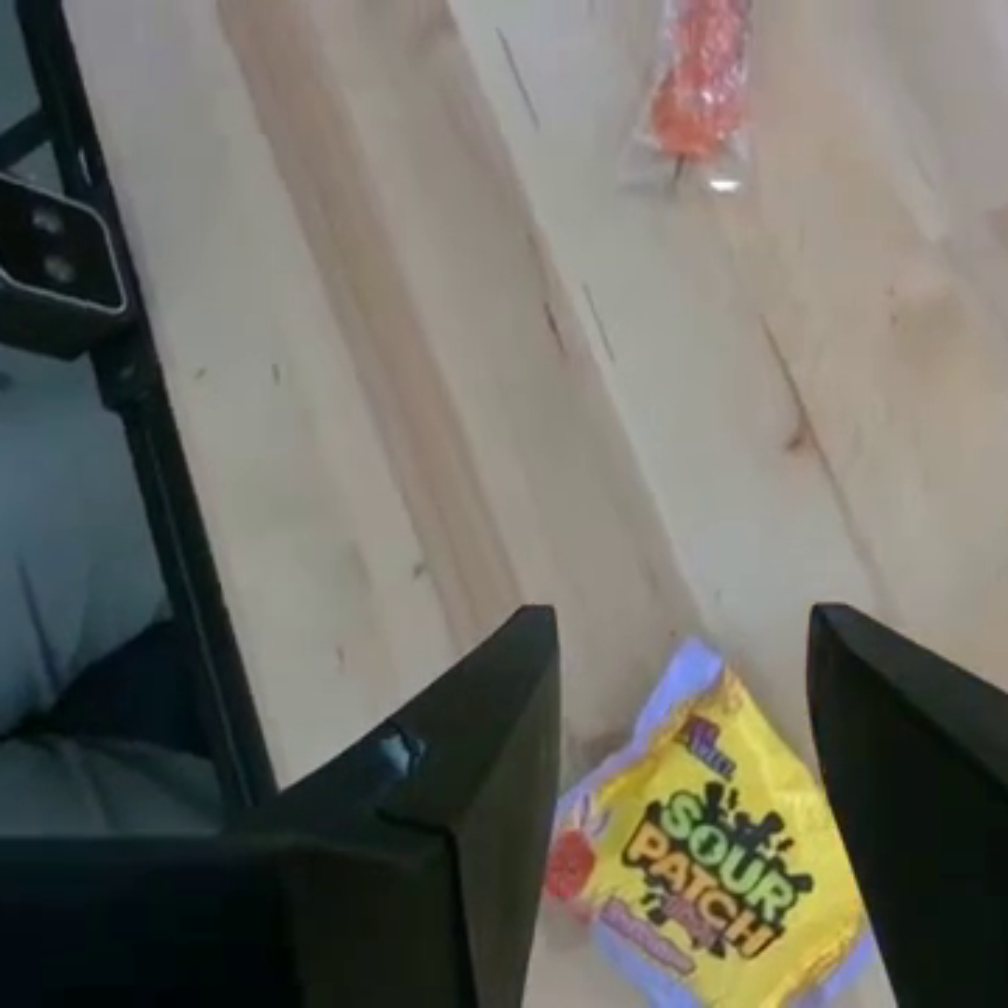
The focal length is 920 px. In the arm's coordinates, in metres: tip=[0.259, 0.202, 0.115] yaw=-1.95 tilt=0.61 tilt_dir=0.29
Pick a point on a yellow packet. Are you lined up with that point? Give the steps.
Yellow packet: pixel (715, 838)
Spot straight below the gripper: (864, 628)
Error right in the image ≈ -0.030 m
Error up in the image ≈ -0.046 m
Image right, in the arm's axes = (cos(yaw), sin(yaw)) = (cos(-1.95), sin(-1.95)) = (-0.370, -0.929)
Image up, in the arm's axes = (-sin(yaw), cos(yaw)) = (0.929, -0.370)
Move = error right * image right + error up * image up = -0.030 * (-0.370, -0.929) + (-0.046) * (0.929, -0.370) = (-0.032, 0.045) m
Target = tip + move = (0.259, 0.202) + (-0.032, 0.045) = (0.227, 0.247) m
Distance to move = sqrt((-0.032)^2 + 0.045^2) = 0.055 m
Lined up (within 0.02 m)? 0.055 >= 0.02, so no
